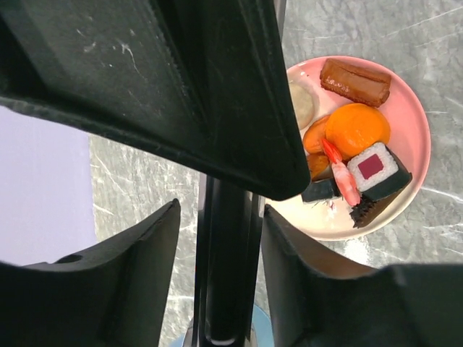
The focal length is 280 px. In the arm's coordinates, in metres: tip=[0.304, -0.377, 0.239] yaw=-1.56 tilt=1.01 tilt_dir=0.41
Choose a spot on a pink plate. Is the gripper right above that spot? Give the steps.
Pink plate: at (323, 222)
Going straight down, the gripper lands at: (324, 192)
Error right in the image ≈ 0.001 m
Error up in the image ≈ -0.034 m
Image right, in the arm's axes = (cos(yaw), sin(yaw)) = (cos(-1.56), sin(-1.56)) = (0.011, -1.000)
Image up, in the arm's axes = (-sin(yaw), cos(yaw)) = (1.000, 0.011)
Move = error right × image right + error up × image up = 0.001 × (0.011, -1.000) + (-0.034) × (1.000, 0.011) = (-0.034, -0.001) m
New position = tip + move = (0.304, -0.377) + (-0.034, -0.001) = (0.270, -0.378) m
Distance to move = √((-0.034)² + (-0.001)²) = 0.034 m
Lined up (within 0.02 m)? 0.034 ≥ 0.02, so no
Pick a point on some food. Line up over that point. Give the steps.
Food: at (365, 86)
Going straight down, the gripper lands at: (324, 192)
Error right in the image ≈ 0.048 m
Error up in the image ≈ 0.113 m
Image right, in the arm's axes = (cos(yaw), sin(yaw)) = (cos(-1.56), sin(-1.56)) = (0.011, -1.000)
Image up, in the arm's axes = (-sin(yaw), cos(yaw)) = (1.000, 0.011)
Move = error right × image right + error up × image up = 0.048 × (0.011, -1.000) + 0.113 × (1.000, 0.011) = (0.114, -0.047) m
New position = tip + move = (0.304, -0.377) + (0.114, -0.047) = (0.418, -0.424) m
Distance to move = √(0.114² + (-0.047)²) = 0.123 m
Lined up already (within 0.02 m)? 0.123 ≥ 0.02, so no
